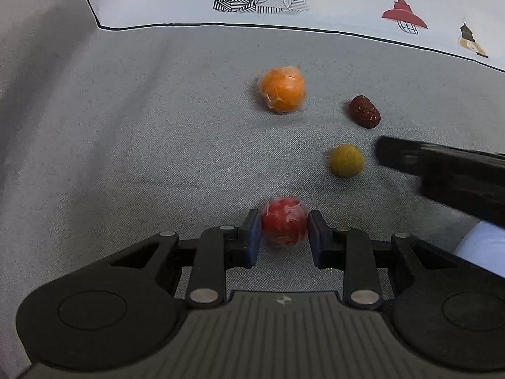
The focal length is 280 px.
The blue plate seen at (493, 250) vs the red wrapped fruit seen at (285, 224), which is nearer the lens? The red wrapped fruit
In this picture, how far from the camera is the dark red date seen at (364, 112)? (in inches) 10 in
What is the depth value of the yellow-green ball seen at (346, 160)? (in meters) 0.21 m
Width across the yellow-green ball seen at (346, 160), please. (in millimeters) 30 mm
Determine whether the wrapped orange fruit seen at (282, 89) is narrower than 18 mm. No
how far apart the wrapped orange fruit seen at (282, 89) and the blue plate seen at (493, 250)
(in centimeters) 24 cm
